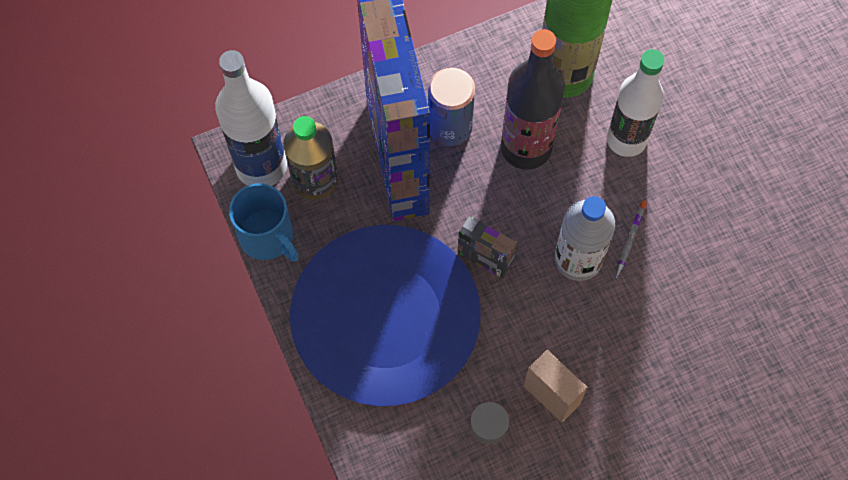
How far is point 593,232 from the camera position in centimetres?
164.4

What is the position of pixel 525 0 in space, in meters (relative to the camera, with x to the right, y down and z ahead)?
(0.220, -0.518, 2.723)

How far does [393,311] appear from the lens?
69.15 inches

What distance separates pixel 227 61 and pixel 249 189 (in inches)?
9.08

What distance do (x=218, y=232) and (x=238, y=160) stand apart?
785 millimetres

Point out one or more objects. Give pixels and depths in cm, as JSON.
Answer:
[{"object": "box", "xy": [554, 386], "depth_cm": 162.5}, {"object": "cylinder", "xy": [489, 423], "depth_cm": 167.0}]

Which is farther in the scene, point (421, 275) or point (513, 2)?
point (513, 2)

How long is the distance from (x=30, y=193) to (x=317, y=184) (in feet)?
3.318

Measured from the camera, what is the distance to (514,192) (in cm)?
182.8

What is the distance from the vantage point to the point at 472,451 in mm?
1686

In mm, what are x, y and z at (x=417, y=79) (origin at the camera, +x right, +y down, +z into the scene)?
(-8, -197, 1544)

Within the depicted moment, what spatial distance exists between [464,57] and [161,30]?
1017 millimetres

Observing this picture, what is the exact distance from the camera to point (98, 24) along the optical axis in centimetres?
270.4

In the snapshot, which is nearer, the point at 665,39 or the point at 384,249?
the point at 384,249

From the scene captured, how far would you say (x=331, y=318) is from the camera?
5.751ft

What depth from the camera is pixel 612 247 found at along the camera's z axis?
5.892 feet

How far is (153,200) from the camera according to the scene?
8.362 ft

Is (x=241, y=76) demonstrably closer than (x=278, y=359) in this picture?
Yes
